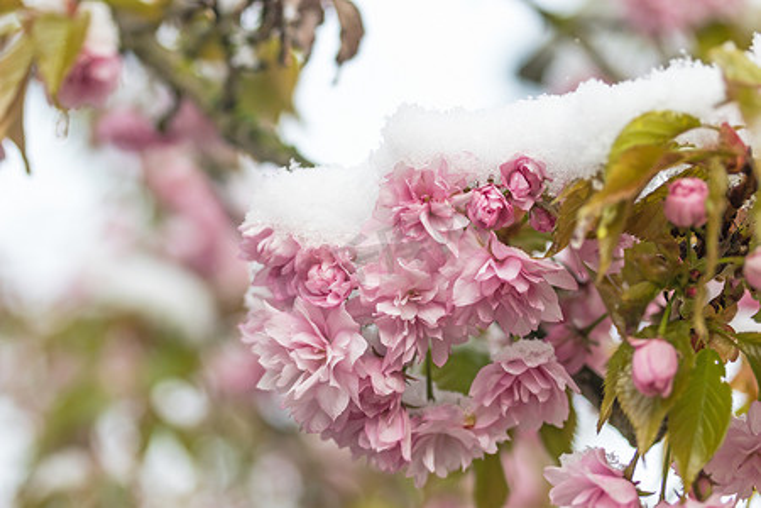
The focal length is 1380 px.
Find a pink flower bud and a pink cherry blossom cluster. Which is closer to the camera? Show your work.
Pink flower bud: pixel (90, 80), depth: about 66.9 cm
Pink cherry blossom cluster: pixel (413, 319), depth: about 41.4 cm
Comparison: 41.4 < 66.9
Answer: pink cherry blossom cluster
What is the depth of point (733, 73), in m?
0.37
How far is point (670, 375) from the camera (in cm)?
37.5
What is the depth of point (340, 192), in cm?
44.6
